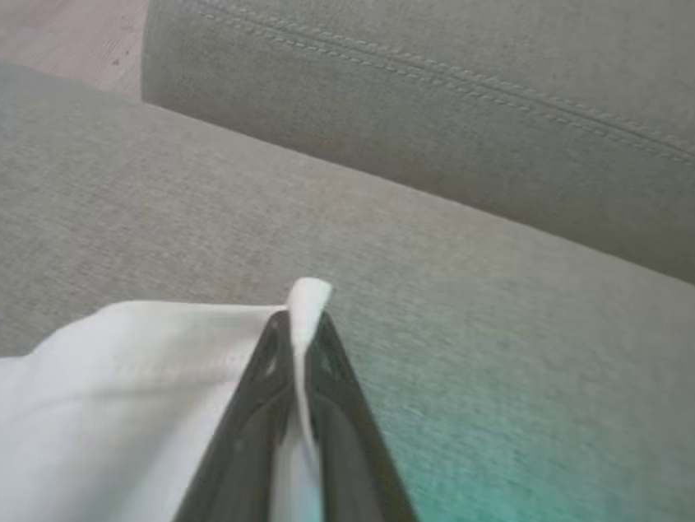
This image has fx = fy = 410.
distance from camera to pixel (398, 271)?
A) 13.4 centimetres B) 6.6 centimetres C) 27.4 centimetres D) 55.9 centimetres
A)

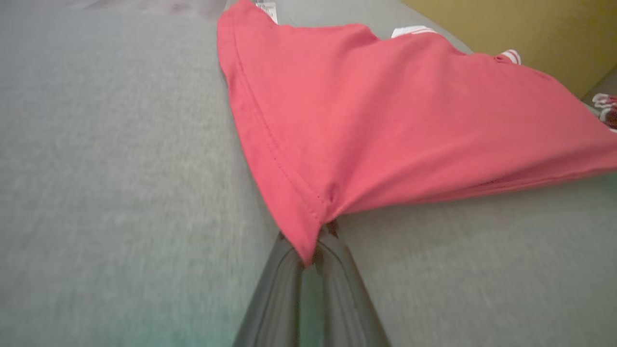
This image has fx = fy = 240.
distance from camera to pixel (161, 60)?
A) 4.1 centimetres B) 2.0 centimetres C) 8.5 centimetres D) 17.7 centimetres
D)

